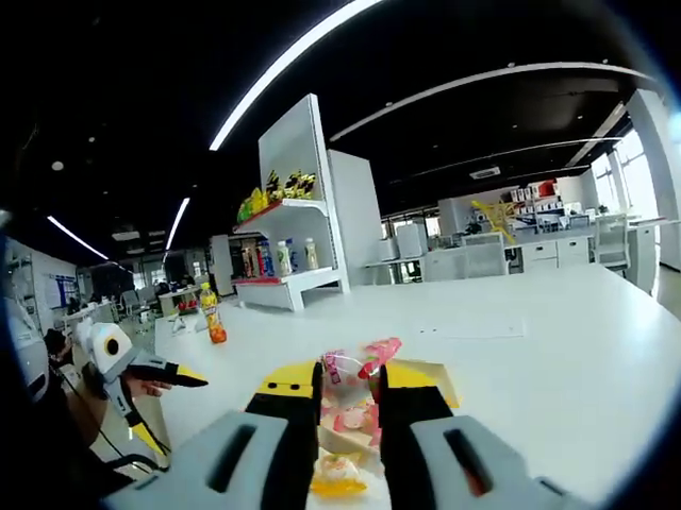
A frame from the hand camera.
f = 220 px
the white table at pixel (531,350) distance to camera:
29.2 centimeters
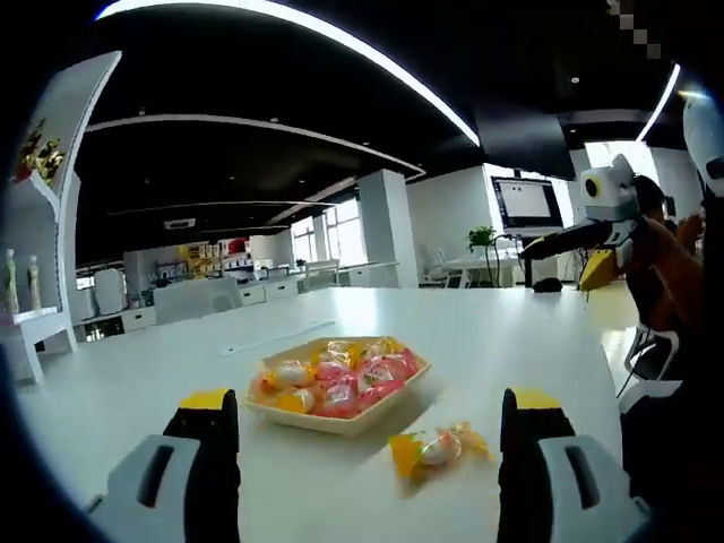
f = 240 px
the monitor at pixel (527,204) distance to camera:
78.1 centimeters
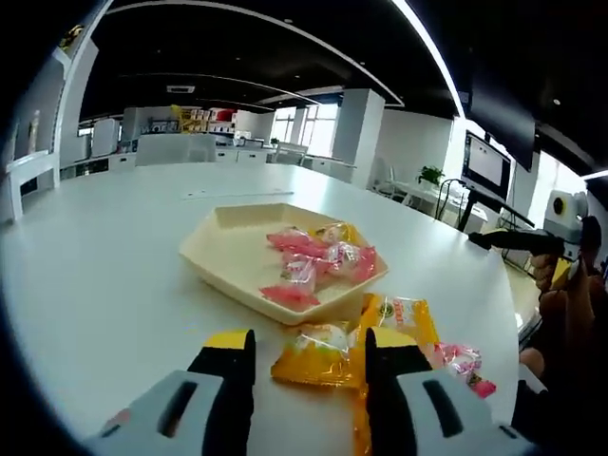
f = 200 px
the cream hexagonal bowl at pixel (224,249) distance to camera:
21.3 centimeters
